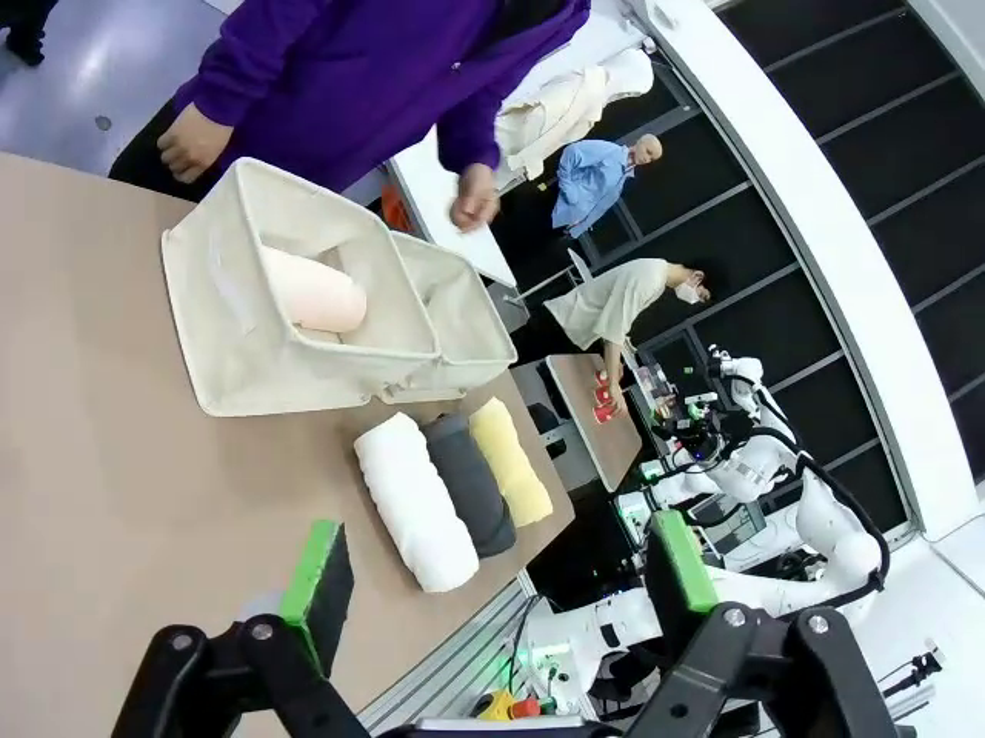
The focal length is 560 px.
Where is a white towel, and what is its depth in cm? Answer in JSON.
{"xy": [408, 491], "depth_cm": 61.9}
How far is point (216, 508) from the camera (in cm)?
44.5
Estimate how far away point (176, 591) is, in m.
0.367
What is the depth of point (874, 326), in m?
3.466
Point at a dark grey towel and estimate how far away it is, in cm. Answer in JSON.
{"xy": [464, 468], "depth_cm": 75.3}
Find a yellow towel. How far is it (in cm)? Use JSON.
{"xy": [490, 423], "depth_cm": 92.0}
